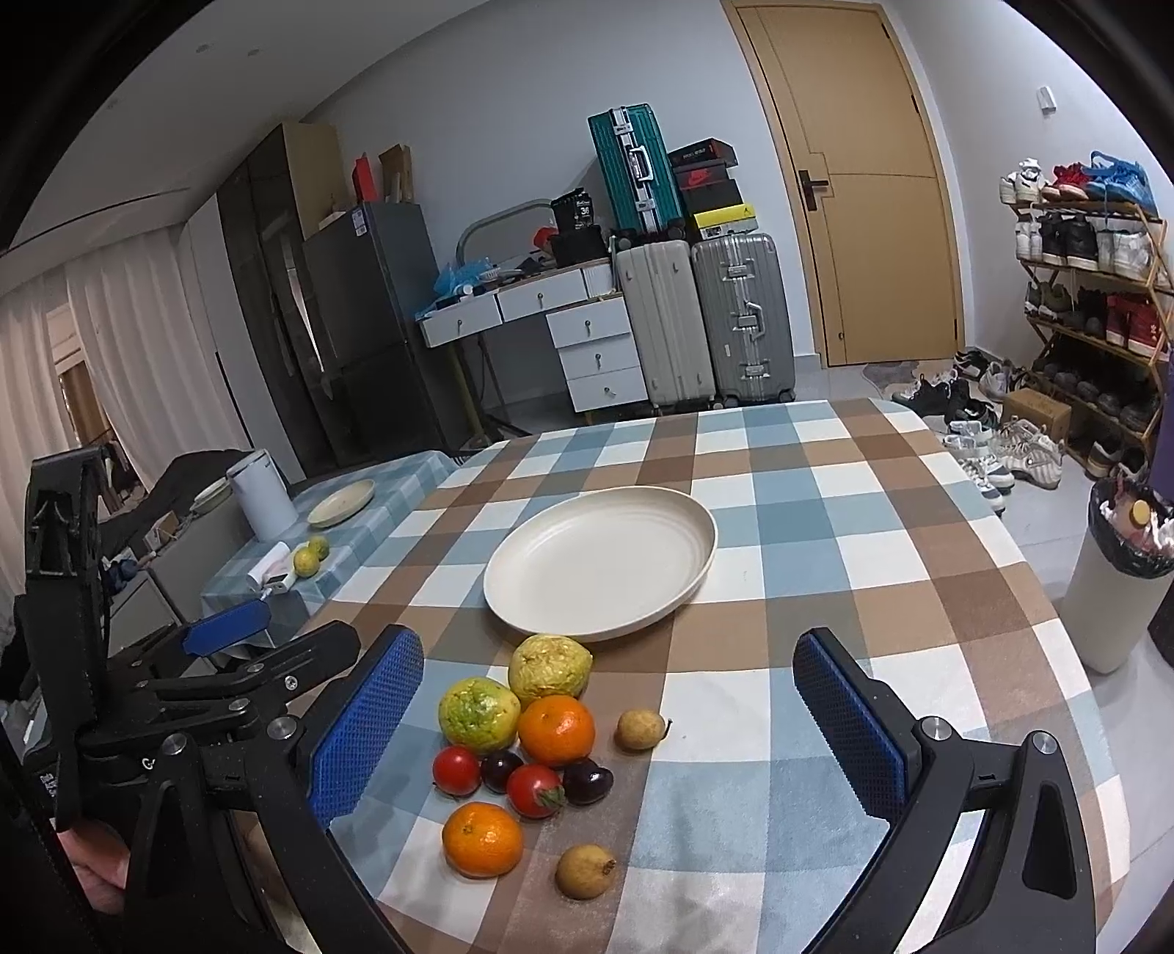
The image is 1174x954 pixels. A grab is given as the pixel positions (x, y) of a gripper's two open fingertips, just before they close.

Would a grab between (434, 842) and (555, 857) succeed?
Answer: Yes

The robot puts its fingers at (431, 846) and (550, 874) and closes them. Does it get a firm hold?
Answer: Yes

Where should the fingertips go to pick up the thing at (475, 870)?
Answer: [[434, 834], [558, 856]]

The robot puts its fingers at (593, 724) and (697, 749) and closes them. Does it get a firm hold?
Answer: No

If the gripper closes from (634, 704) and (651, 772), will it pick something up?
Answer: Yes

